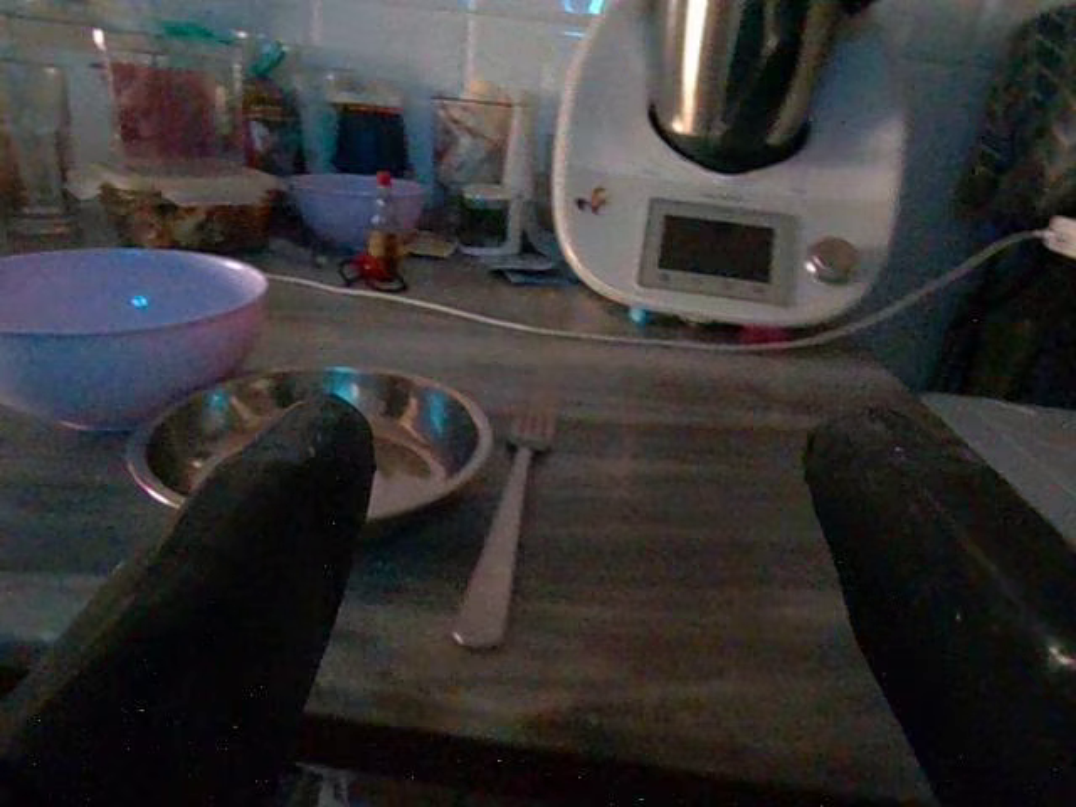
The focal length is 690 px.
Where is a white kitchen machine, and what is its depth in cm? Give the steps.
Pixel: (757, 187)
Endpoints: (553, 163), (901, 163)
Apparent size = 901 − 553 = 348 px
Actual size ≈ 28.1 cm
Distance = focal length × actual size ÷ apparent size = 690 × 28.1 ÷ 348 = 55.7 cm
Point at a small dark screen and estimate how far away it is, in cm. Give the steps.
Pixel: (713, 249)
Endpoints: (661, 242), (771, 255)
Apparent size = √((771 − 661)² + (255 − 242)²) = 111 px
Actual size ≈ 8.7 cm
Distance = focal length × actual size ÷ apparent size = 690 × 8.7 ÷ 111 = 54.1 cm
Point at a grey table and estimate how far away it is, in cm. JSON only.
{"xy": [706, 589], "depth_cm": 24.5}
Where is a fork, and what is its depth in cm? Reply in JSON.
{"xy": [500, 547], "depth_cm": 25.5}
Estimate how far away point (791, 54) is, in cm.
52.7
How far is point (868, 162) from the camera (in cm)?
55.2
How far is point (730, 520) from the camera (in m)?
0.29
